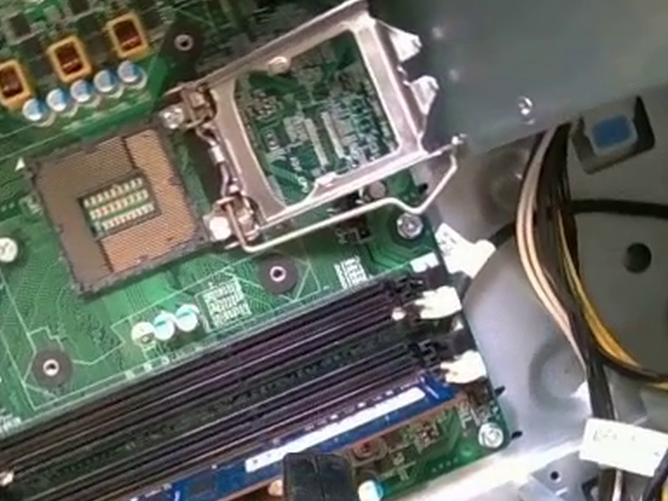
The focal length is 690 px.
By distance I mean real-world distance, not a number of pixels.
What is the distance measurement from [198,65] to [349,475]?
5.02 inches

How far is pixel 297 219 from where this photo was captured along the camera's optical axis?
21.0cm

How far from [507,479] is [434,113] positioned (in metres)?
0.12

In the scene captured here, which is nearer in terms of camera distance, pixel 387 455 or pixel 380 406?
pixel 380 406

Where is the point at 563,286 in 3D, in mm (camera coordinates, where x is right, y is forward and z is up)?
(72, 226, -12)

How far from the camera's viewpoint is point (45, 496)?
0.636ft

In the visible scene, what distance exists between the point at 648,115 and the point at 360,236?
109 millimetres

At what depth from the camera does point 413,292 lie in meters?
0.20

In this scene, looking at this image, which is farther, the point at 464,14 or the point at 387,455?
the point at 387,455

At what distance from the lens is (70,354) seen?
0.20 m

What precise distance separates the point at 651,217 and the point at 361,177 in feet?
0.35

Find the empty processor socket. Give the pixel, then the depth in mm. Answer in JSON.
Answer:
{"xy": [113, 208], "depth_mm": 202}

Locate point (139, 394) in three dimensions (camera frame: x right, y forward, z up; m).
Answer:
(-0.058, 0.199, -0.043)

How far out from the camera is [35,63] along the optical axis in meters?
0.20

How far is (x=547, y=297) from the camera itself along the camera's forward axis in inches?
9.04

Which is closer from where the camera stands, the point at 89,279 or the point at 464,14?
the point at 464,14

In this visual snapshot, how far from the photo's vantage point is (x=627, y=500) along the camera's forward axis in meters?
0.22

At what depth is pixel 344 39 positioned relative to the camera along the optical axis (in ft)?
0.70
